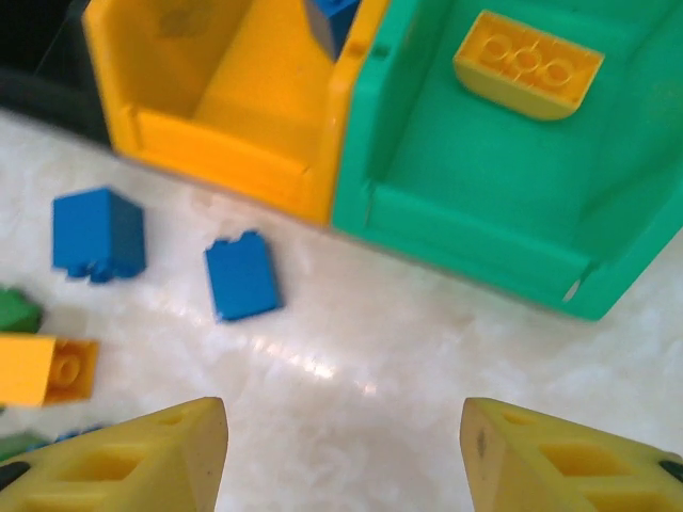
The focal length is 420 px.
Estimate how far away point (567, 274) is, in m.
0.166
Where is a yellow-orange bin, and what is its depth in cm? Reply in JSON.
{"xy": [224, 149], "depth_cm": 19.3}
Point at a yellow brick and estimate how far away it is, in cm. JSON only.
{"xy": [528, 61], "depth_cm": 20.8}
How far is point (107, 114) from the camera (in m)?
0.203
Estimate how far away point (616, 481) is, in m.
0.059
